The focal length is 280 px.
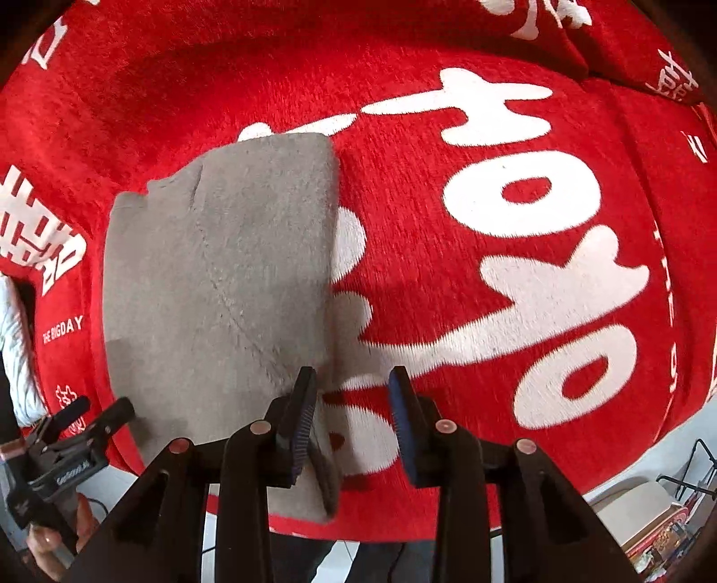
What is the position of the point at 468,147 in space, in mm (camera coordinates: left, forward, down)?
(-76, 143, -104)

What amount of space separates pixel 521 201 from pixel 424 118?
3.45 inches

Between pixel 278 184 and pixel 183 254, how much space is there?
0.084 m

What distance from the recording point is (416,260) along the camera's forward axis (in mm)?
149

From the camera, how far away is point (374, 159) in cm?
15.9

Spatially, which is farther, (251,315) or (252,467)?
(251,315)

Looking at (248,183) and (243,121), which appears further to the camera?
(243,121)

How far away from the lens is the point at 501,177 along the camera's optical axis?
0.447 ft

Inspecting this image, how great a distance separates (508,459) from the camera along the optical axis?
0.222 feet

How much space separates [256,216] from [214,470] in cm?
13.6

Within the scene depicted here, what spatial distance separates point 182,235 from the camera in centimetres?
16.9

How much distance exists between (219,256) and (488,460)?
0.567 ft

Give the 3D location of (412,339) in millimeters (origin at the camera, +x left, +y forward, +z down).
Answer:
(-34, 148, 16)

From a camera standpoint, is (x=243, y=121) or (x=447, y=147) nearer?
(x=447, y=147)

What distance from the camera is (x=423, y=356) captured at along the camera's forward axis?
145 mm

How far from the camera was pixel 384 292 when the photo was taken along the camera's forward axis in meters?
0.153

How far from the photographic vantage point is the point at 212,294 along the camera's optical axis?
0.156 m

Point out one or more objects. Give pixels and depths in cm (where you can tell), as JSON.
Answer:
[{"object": "blanket", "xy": [448, 278], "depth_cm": 14.3}, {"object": "white cloth", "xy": [14, 341]}]
